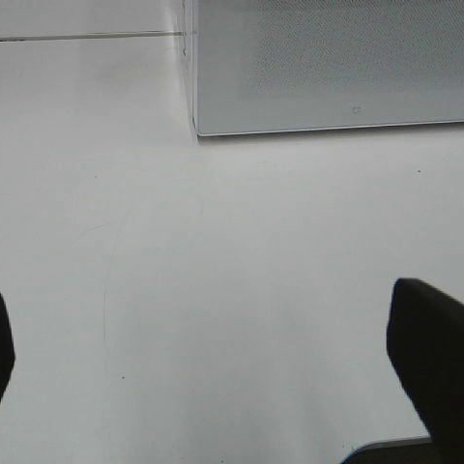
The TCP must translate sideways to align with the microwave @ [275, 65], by 78 mm right.
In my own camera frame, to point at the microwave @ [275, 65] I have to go up.
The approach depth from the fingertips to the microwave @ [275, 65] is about 388 mm.
